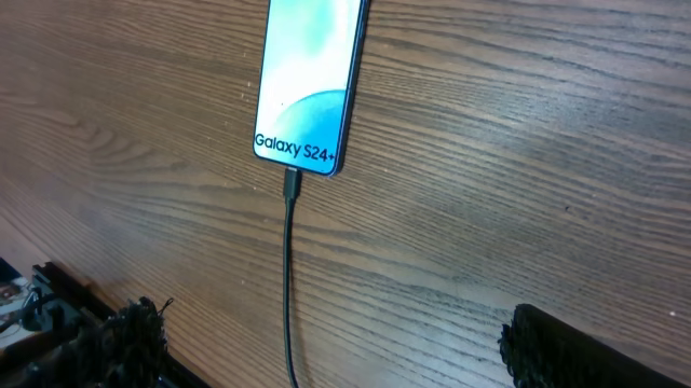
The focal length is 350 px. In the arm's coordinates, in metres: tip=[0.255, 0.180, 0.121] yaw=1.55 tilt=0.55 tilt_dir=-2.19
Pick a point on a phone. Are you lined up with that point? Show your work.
Phone: at (315, 27)
Where the gripper would land: (443, 225)
Offset right in the image ≈ -0.085 m
Offset up in the image ≈ 0.125 m
Image right, in the arm's axes = (cos(yaw), sin(yaw)) = (cos(1.55), sin(1.55)) = (0.021, 1.000)
Image up, in the arm's axes = (-sin(yaw), cos(yaw)) = (-1.000, 0.021)
Move = offset right · image right + offset up · image up = -0.085 · (0.021, 1.000) + 0.125 · (-1.000, 0.021) = (-0.127, -0.082) m
New position = tip + move = (0.255, 0.180) + (-0.127, -0.082) = (0.128, 0.098) m
Length of the move = √((-0.127)² + (-0.082)²) = 0.151 m
Lined up (within 0.02 m)? 0.151 ≥ 0.02, so no
